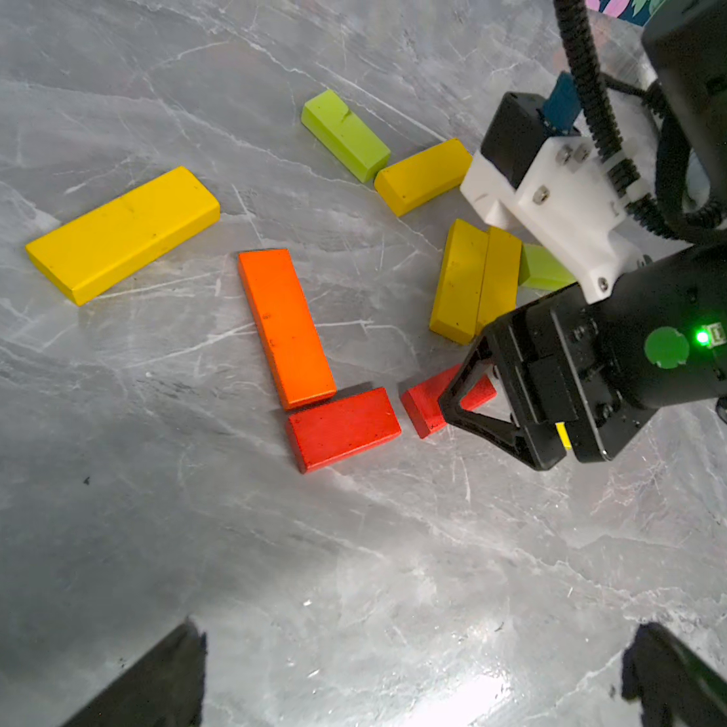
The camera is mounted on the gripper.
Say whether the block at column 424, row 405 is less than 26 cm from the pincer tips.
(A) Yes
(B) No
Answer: (A) Yes
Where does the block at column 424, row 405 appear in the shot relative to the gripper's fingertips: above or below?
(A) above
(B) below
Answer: (A) above
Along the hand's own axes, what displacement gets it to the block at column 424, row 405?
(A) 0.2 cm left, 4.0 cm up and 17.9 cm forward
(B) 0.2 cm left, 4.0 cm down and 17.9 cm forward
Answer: (B) 0.2 cm left, 4.0 cm down and 17.9 cm forward
